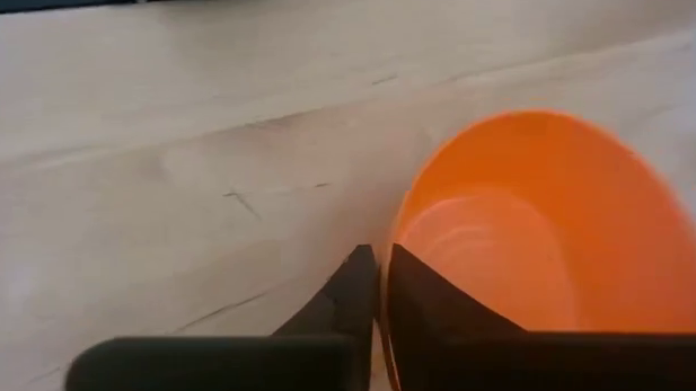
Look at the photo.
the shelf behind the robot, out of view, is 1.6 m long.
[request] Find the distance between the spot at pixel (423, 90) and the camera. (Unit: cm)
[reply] 16.6cm
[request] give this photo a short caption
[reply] gripper pinching an orange container's rim
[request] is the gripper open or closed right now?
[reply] it's closed, with its fingertips pinched around a thin rim.
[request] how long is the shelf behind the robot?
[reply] it's 1.6 m long.
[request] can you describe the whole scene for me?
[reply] a dark gripper is holding the rim of a smooth orange cup or bowl on the right side of the view. below it is a pale, wood-look surface with some grain lines and small dark marks. a bit of something dark shows along the top left edge.
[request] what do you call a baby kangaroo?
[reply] a baby kangaroo is called a joey.
